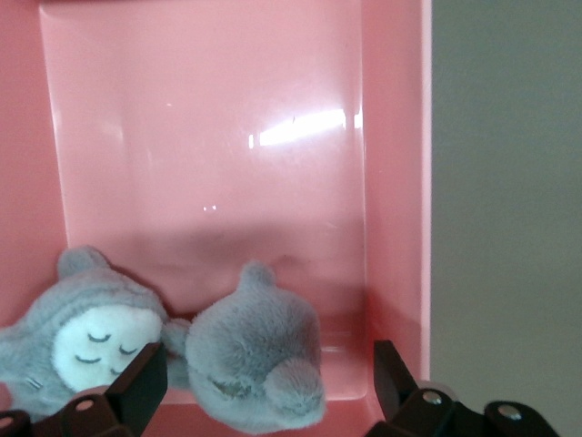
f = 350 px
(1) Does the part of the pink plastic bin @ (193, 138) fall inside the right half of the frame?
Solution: no
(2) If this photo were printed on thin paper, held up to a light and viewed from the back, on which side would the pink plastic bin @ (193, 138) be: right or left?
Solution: right
